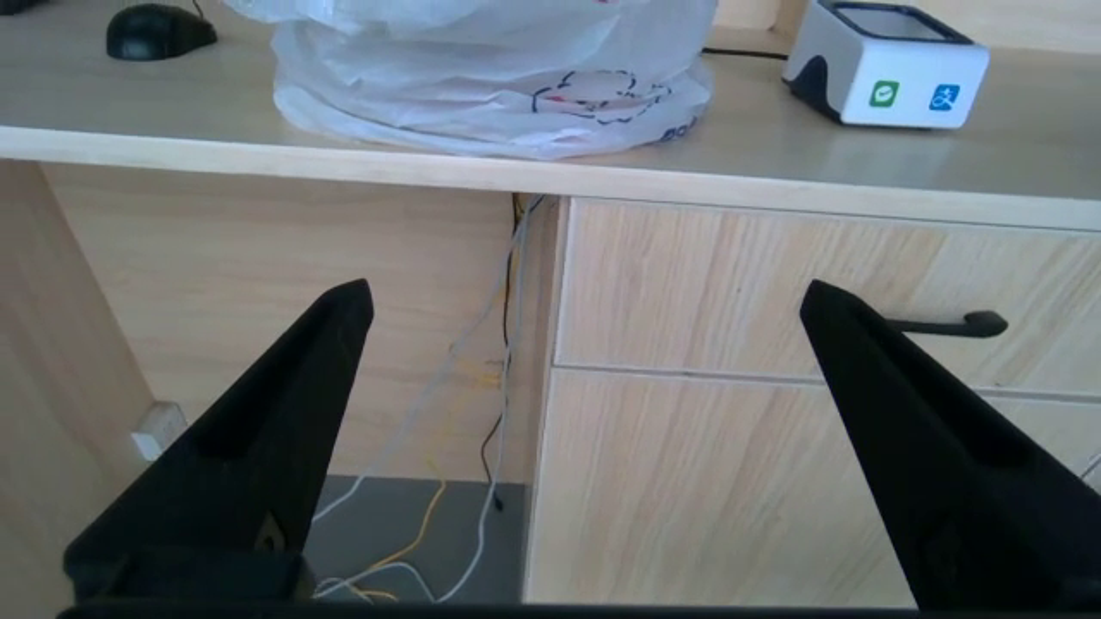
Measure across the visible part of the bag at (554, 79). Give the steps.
Actual size ≈ 26.0 cm
Opposite edges: (274, 79), (711, 79)
Size in the image = 711 - 274 = 437 px
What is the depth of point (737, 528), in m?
0.537
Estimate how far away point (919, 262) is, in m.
0.352
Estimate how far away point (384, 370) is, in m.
1.058
